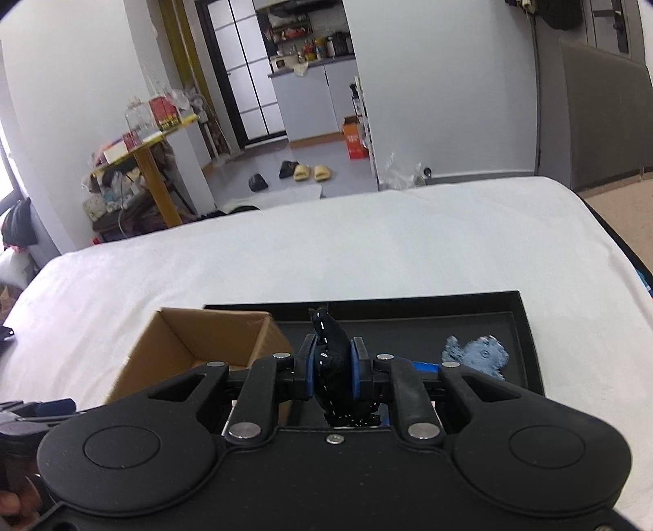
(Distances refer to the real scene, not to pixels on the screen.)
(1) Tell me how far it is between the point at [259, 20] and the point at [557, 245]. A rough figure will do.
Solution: They're about 319 cm apart.
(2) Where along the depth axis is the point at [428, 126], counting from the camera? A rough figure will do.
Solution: That's 133 cm.
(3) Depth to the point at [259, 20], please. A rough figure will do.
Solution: About 217 cm from the camera.
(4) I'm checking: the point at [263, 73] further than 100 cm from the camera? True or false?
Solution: True.
